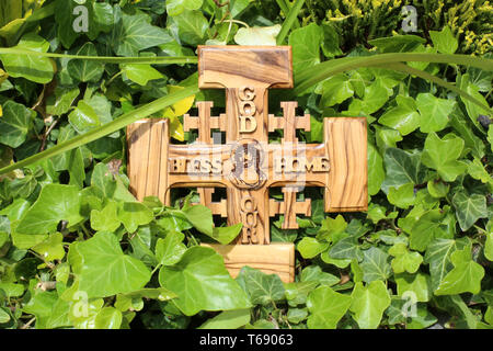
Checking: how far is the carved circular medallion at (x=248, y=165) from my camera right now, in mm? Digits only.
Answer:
405
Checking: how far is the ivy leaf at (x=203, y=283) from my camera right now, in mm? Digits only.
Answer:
384
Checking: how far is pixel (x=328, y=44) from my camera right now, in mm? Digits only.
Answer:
425
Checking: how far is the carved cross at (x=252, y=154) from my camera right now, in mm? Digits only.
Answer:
404
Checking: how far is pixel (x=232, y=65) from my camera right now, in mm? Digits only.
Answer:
402
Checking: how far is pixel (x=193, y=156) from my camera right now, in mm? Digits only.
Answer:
406
